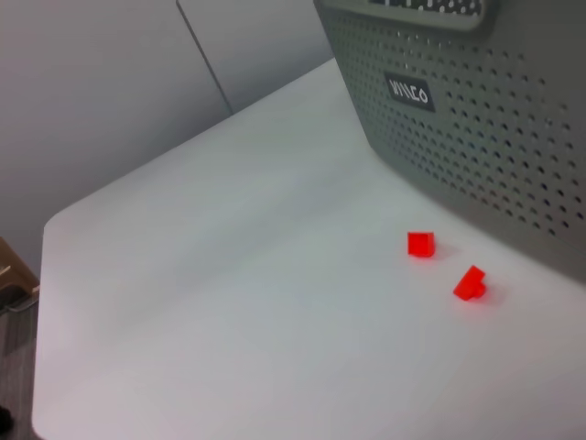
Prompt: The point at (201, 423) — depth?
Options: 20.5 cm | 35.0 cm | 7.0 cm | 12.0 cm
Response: 35.0 cm

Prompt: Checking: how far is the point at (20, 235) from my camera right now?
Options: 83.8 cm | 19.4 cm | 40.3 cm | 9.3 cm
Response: 83.8 cm

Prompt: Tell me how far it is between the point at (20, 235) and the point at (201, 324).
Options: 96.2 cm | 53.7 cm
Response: 53.7 cm

